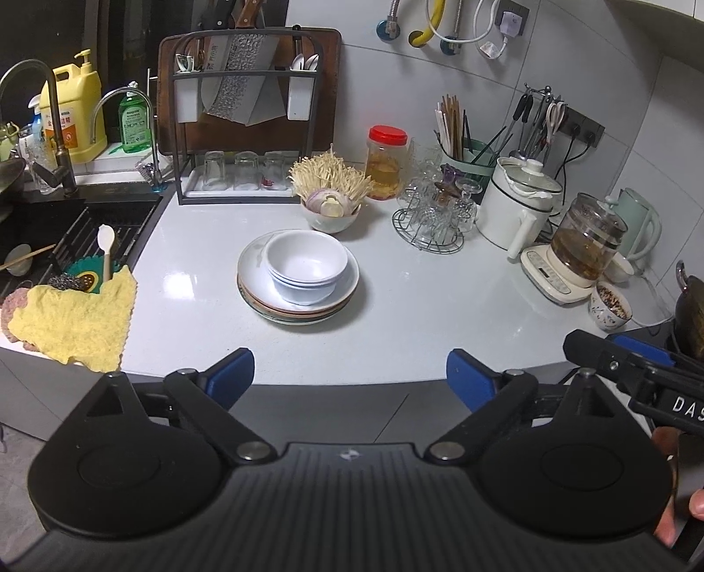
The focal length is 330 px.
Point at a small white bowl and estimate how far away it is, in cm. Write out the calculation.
Position in the image: (328, 223)
Endpoints: (304, 216), (355, 220)
Span in the image = √((355 - 304)² + (220 - 216)²) = 51 px
Real span ≈ 9.6 cm
Distance from the camera = focal length × real span / span in the image = 330 × 9.6 / 51 = 62.1 cm
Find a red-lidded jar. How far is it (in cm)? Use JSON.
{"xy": [387, 144], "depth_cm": 72.5}
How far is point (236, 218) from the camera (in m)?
0.654
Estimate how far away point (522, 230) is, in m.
0.640
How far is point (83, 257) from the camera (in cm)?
59.3
